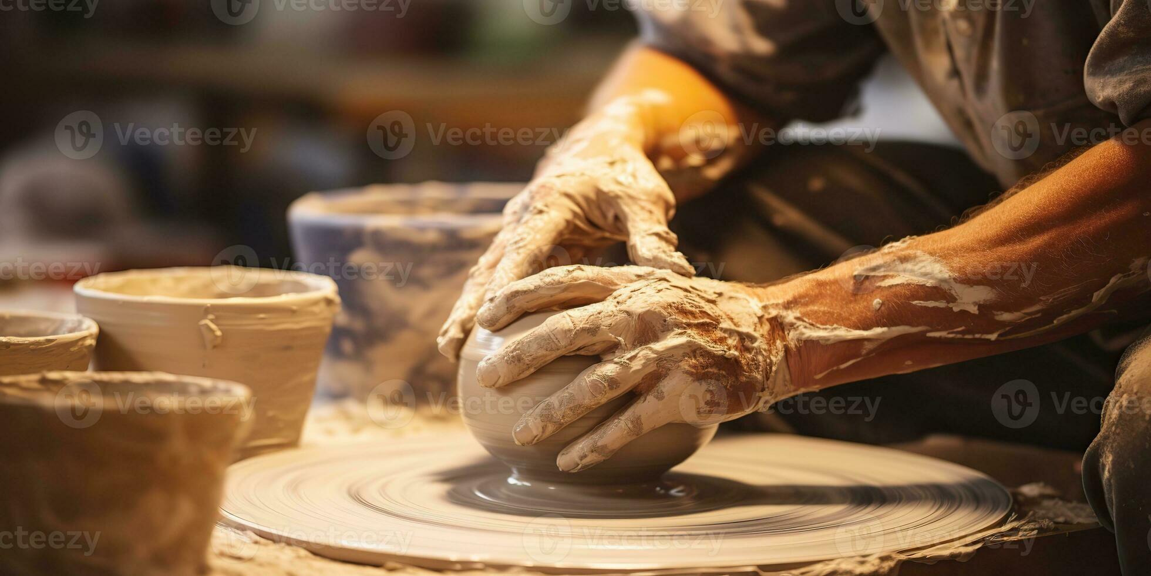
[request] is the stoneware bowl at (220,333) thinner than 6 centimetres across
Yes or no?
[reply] No
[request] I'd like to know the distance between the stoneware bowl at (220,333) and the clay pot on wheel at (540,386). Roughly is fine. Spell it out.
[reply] Twenty-one centimetres
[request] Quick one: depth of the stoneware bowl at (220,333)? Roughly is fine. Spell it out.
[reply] Eighty-eight centimetres
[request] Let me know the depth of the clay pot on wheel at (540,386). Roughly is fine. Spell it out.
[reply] Seventy-seven centimetres
